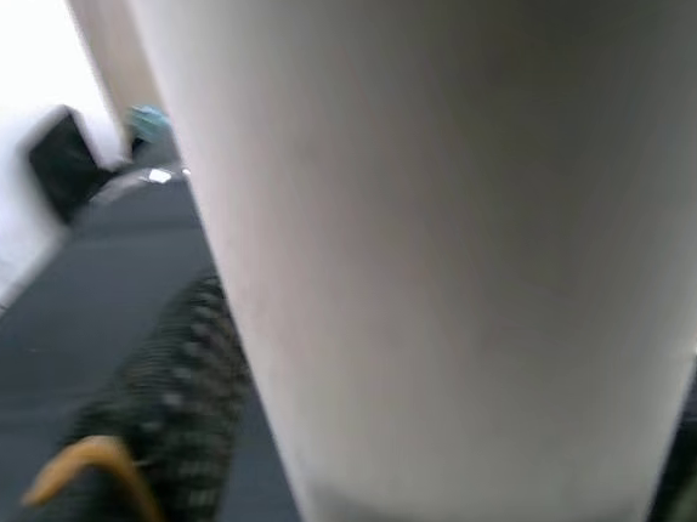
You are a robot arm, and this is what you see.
lens-to-point at column 649, row 209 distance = 2 in
lens-to-point at column 445, row 380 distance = 2 in
lens-to-point at column 91, row 450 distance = 2 in
lens-to-point at column 309, row 219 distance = 2 in
farther target (the point at column 192, row 361, the point at column 423, row 18) = the point at column 192, row 361
real distance the point at column 309, row 219 to the point at column 192, row 361 = 1 in
